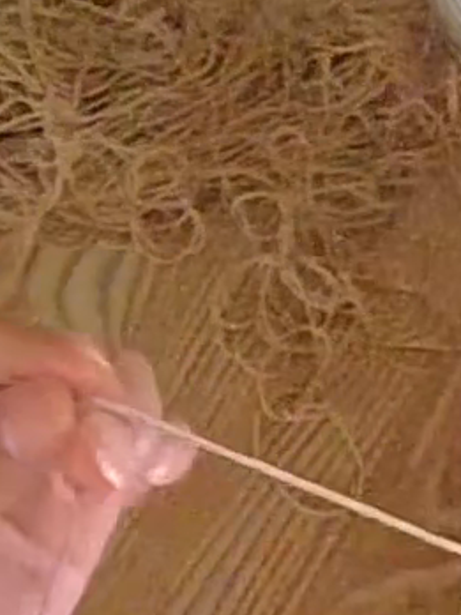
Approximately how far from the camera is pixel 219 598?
43.3 cm

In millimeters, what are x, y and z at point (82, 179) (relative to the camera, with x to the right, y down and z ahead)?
(-64, -56, 459)

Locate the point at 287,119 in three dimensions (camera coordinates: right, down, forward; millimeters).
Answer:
(25, -85, 480)

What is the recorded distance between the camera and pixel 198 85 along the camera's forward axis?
18.89 inches

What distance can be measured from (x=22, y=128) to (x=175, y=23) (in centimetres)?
8.8

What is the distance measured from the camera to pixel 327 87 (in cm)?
48.8

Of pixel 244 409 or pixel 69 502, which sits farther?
pixel 244 409

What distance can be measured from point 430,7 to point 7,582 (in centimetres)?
35.6

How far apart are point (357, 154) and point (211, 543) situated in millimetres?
179

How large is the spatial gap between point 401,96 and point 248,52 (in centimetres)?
7.4

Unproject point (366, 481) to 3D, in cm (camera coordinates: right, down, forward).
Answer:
(5.5, 7.0, 44.9)

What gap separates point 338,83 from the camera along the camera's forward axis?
488mm

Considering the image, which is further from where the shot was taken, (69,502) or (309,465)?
(309,465)

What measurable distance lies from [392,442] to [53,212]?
0.568 feet

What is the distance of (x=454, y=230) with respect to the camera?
18.70 inches

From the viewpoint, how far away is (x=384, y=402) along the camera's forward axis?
1.500 feet

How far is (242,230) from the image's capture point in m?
0.469

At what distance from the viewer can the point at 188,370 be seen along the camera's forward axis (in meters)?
0.465

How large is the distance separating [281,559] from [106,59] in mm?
228

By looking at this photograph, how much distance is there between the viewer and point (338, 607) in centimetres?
43.2

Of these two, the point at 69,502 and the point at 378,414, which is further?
the point at 378,414
